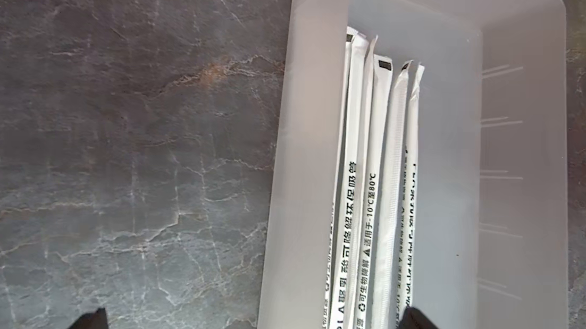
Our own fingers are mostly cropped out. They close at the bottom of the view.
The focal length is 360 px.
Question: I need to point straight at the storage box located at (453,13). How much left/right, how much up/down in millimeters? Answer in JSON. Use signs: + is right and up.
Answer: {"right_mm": 151, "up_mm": 38}

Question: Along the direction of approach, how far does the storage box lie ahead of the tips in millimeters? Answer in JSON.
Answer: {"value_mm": 208}

